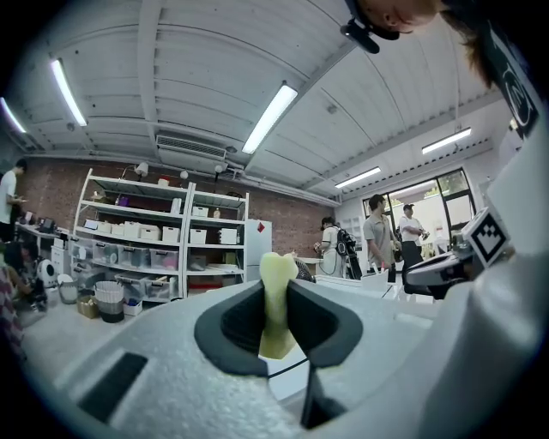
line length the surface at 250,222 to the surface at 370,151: 9.7ft
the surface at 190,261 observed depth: 5.6ft
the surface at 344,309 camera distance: 0.2ft
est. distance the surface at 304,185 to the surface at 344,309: 13.7ft
